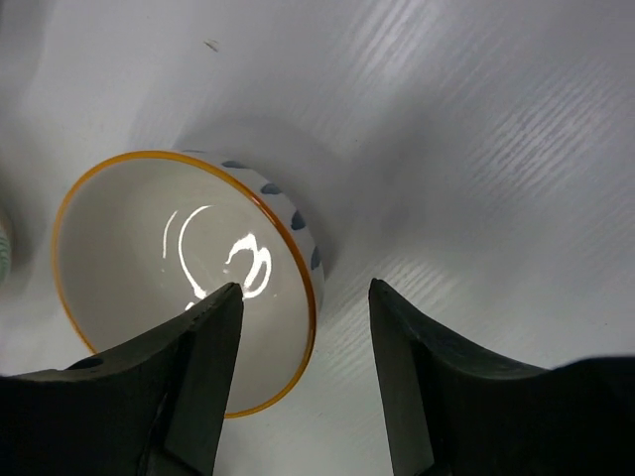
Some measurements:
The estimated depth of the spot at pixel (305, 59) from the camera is 16 cm.
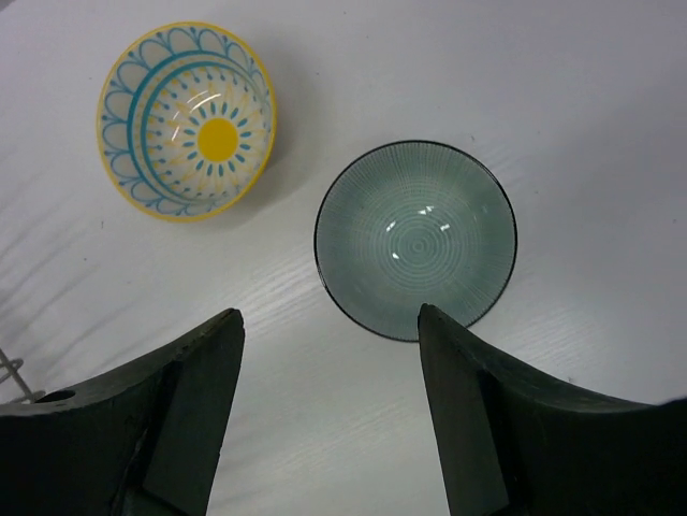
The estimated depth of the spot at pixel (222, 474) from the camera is 33 cm.
